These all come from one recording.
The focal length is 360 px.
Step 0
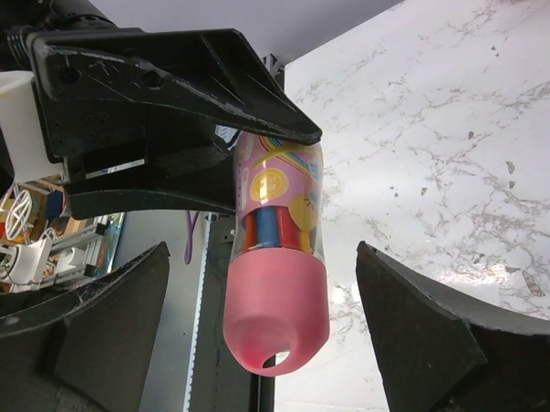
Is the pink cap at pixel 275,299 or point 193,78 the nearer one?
pink cap at pixel 275,299

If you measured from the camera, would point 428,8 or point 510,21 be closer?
point 510,21

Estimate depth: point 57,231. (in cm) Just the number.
305.8

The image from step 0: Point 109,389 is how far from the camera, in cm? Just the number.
9.2

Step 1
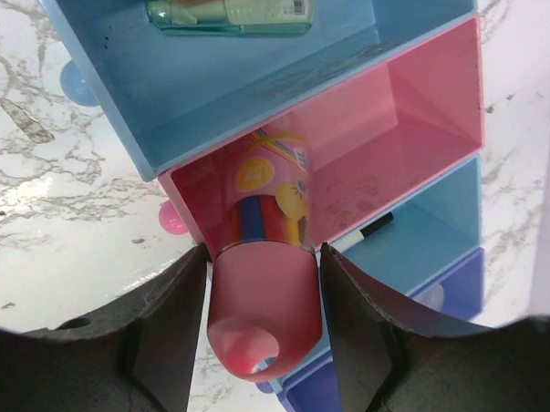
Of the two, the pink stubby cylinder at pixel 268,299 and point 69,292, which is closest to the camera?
pink stubby cylinder at pixel 268,299

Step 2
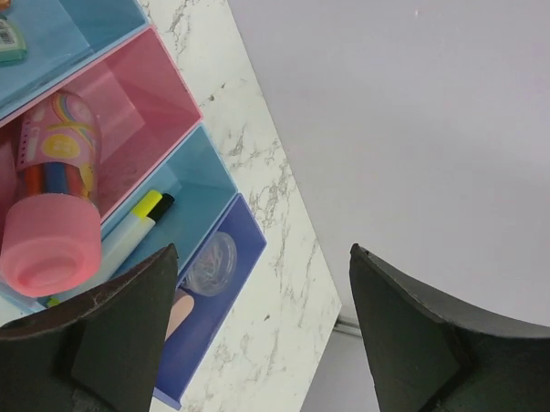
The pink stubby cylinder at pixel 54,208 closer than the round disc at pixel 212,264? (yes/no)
yes

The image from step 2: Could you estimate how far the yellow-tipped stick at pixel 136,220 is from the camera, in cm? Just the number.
29.8

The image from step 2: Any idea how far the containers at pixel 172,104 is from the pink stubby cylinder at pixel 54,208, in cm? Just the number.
13.0

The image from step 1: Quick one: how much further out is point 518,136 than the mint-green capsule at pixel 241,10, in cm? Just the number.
16.1

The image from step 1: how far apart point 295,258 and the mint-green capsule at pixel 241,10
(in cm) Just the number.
12.6

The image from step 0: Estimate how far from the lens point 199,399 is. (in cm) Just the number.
51.8

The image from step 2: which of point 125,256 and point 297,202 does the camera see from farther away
point 297,202

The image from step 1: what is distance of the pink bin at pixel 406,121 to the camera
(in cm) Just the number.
25.9

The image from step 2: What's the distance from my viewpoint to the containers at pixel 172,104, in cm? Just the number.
27.7

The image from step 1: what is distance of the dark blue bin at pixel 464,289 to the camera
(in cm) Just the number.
28.9

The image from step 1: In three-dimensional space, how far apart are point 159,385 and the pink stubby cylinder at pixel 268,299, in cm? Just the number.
4.9

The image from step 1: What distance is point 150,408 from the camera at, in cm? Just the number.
7.5

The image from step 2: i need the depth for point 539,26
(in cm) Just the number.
29.1

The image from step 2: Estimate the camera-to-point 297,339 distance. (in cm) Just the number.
58.4

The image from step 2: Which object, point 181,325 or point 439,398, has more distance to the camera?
point 181,325

